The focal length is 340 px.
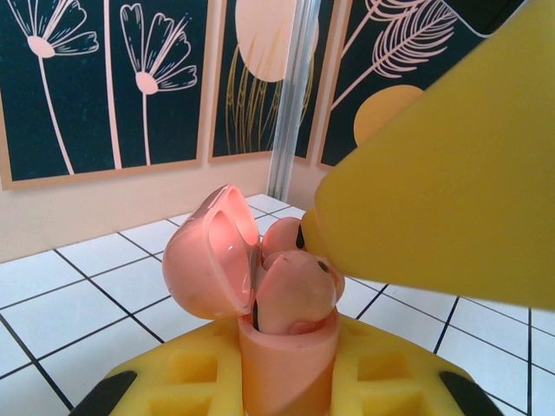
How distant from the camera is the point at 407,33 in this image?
676 mm

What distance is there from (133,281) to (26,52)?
308 mm

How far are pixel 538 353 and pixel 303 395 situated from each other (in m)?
0.54

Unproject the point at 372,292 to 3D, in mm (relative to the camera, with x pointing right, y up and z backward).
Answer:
(149, -128, -529)

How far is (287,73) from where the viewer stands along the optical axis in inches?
32.02

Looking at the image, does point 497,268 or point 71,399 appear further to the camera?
point 71,399

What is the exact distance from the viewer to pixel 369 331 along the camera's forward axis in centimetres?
7.8

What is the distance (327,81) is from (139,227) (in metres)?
0.52

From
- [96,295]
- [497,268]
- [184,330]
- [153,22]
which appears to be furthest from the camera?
[153,22]

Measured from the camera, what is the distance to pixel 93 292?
43.0 cm

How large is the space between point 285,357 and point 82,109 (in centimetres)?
52.1

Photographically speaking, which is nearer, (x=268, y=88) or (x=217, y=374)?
(x=217, y=374)

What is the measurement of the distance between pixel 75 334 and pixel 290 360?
0.38 meters

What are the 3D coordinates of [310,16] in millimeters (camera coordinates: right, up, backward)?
(79, 435, -763)

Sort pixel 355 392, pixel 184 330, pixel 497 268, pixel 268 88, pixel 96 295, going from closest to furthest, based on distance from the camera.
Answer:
pixel 497 268 → pixel 355 392 → pixel 184 330 → pixel 96 295 → pixel 268 88

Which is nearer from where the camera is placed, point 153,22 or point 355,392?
point 355,392

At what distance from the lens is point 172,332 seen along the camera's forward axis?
1.271 ft

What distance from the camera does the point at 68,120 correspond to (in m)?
0.47

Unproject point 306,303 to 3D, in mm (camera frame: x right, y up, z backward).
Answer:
(6, -18, -66)

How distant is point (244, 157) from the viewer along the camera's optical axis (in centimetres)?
79.4

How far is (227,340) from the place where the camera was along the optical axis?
0.07 m

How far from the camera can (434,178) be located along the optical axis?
40 mm

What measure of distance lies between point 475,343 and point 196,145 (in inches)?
21.98
